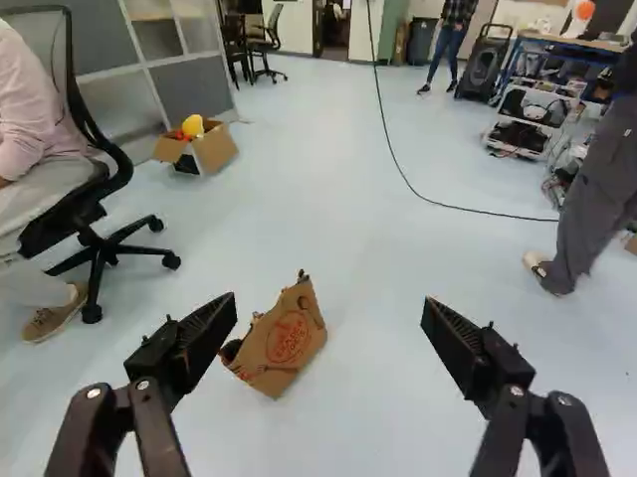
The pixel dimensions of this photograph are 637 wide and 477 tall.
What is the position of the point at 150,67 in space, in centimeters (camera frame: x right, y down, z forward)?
(-133.2, -136.7, 175.3)

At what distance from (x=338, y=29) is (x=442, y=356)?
835.6cm

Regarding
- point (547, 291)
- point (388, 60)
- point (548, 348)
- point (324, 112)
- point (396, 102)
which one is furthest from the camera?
point (388, 60)

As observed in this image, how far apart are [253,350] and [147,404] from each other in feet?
2.065

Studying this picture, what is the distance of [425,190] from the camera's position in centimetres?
192.2

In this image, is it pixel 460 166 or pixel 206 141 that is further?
pixel 460 166

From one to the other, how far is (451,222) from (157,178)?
2.251 m

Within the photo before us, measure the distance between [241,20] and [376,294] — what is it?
4.387 m

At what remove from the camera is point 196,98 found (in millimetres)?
2245

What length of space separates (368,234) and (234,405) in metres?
1.102

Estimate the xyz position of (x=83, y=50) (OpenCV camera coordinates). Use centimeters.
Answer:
(-150.1, -121.8, 138.0)

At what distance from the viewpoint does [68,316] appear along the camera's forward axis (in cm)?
102.8

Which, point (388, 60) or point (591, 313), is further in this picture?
point (388, 60)

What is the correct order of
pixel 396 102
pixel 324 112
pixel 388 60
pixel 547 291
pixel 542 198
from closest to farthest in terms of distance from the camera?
pixel 547 291 → pixel 542 198 → pixel 324 112 → pixel 396 102 → pixel 388 60

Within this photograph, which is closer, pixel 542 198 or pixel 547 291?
pixel 547 291

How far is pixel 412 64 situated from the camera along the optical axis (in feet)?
20.641

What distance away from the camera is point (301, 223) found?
155.6 centimetres

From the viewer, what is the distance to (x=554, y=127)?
6.773ft

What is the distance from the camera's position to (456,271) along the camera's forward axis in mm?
1311

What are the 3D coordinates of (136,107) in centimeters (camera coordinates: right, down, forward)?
(-150.1, -110.6, 184.1)

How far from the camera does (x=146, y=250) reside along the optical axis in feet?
3.838

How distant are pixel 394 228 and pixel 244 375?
4.020 ft

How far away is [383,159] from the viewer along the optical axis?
2271 mm
